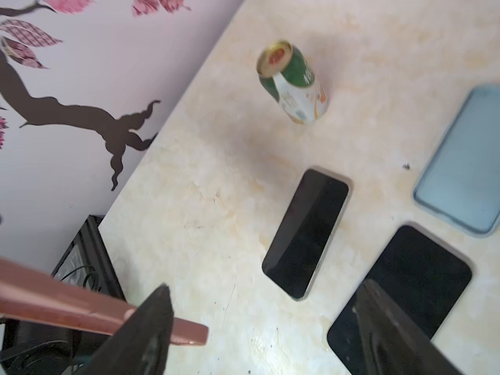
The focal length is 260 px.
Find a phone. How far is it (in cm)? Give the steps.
Pixel: (294, 255)
Opposite edges: (280, 223), (327, 244)
Size in the image = √((327 - 280)² + (244 - 223)²) = 51 px
Actual size ≈ 6.9 cm
Depth = focal length × actual size / size in the image = 260 × 6.9 / 51 = 35.2 cm
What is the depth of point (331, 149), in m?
0.375
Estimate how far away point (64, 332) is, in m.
0.362
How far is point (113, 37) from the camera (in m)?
0.592
